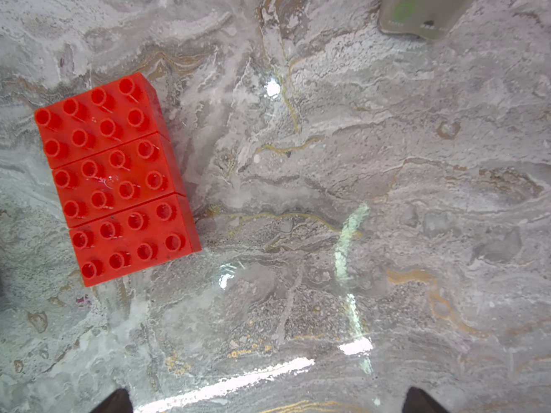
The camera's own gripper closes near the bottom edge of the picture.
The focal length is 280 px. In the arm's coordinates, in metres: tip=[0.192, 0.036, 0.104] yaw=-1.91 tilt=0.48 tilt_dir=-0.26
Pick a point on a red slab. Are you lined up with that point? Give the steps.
Red slab: at (110, 115)
Spot straight below the gripper: (273, 327)
Error right in the picture ≈ -0.089 m
Error up in the picture ≈ 0.117 m
Picture right, in the arm's axes = (cos(yaw), sin(yaw)) = (cos(-1.91), sin(-1.91)) = (-0.333, -0.943)
Picture up, in the arm's axes = (-sin(yaw), cos(yaw)) = (0.943, -0.333)
Move = error right * picture right + error up * picture up = -0.089 * (-0.333, -0.943) + 0.117 * (0.943, -0.333) = (0.140, 0.045) m
Goal = tip + move = (0.192, 0.036) + (0.140, 0.045) = (0.332, 0.081) m
Length of the move = sqrt(0.140^2 + 0.045^2) = 0.147 m
Lined up (within 0.02 m)? 0.147 >= 0.02, so no
